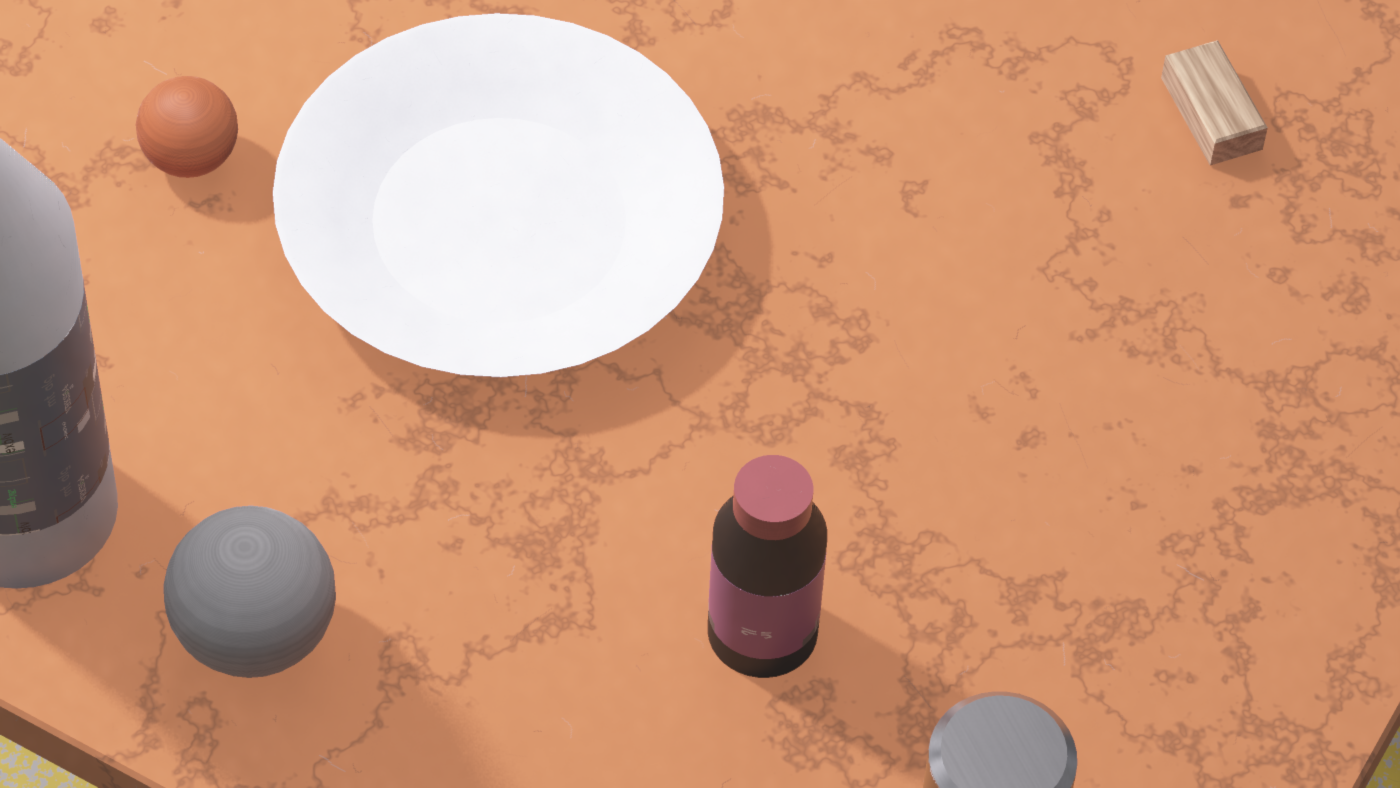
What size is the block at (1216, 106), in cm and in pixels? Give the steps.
Physical size ≈ 5.3 cm
Endpoints: (1185, 50), (1243, 155)
Apparent size = √((1243 - 1185)² + (155 - 50)²) = 120 px
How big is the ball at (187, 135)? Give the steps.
Physical size ≈ 4.2 cm
Endpoints: (187, 76), (187, 177)
Apparent size = 177 - 76 = 101 px
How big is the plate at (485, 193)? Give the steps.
Physical size ≈ 18.7 cm
Endpoints: (274, 181), (722, 208)
Apparent size = √((722 - 274)² + (208 - 181)²) = 449 px
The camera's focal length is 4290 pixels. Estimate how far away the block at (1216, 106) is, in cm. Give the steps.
Distance from the camera = focal length · physical size / apparent size = 4290 · 5.3 / 120 = 189.5 cm
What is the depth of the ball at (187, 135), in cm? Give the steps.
Distance from the camera = focal length · physical size / apparent size = 4290 · 4.2 / 101 = 178.4 cm
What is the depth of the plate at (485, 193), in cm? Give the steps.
Distance from the camera = focal length · physical size / apparent size = 4290 · 18.7 / 449 = 178.7 cm
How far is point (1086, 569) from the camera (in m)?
1.72
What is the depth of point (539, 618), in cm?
170.1
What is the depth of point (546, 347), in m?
1.75
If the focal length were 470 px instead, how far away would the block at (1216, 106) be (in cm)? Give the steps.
Distance from the camera = focal length · physical size / apparent size = 470 · 5.3 / 120 = 20.8 cm
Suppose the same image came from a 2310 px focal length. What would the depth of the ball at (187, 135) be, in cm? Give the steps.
Distance from the camera = focal length · physical size / apparent size = 2310 · 4.2 / 101 = 96.1 cm
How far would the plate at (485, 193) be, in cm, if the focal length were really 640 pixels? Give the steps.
Distance from the camera = focal length · physical size / apparent size = 640 · 18.7 / 449 = 26.7 cm
